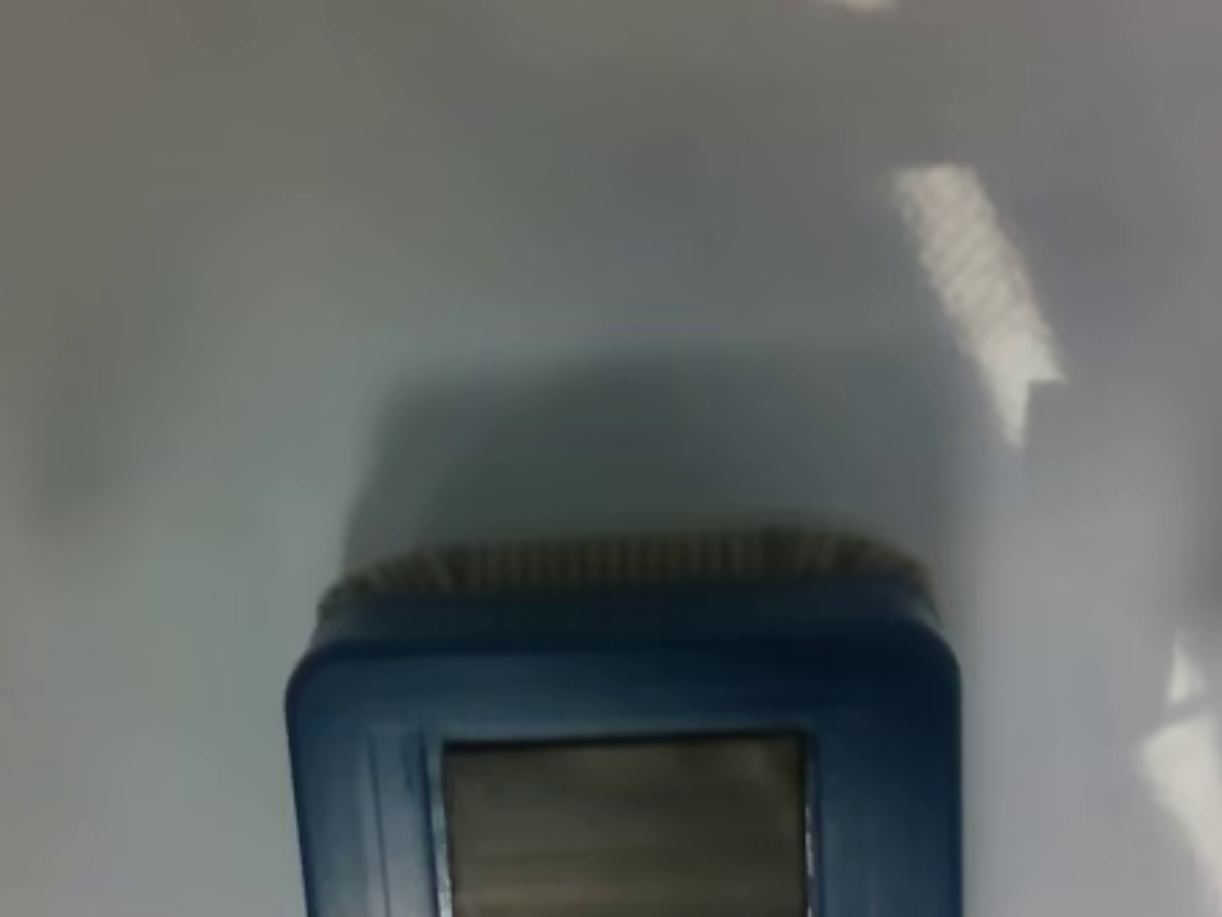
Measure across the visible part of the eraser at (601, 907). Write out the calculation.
Actual span ≈ 5.5 cm
Edge pixels: (310, 910), (958, 904)
Span in the image = √((958 − 310)² + (910 − 904)²) = 648 px
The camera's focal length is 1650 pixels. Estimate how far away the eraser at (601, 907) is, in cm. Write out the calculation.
Distance = focal length × actual span / span in the image = 1650 × 5.5 / 648 = 14.0 cm
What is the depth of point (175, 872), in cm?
17.0
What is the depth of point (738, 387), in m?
0.154
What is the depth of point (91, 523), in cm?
16.2
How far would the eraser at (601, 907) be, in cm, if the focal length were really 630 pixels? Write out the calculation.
Distance = focal length × actual span / span in the image = 630 × 5.5 / 648 = 5.3 cm
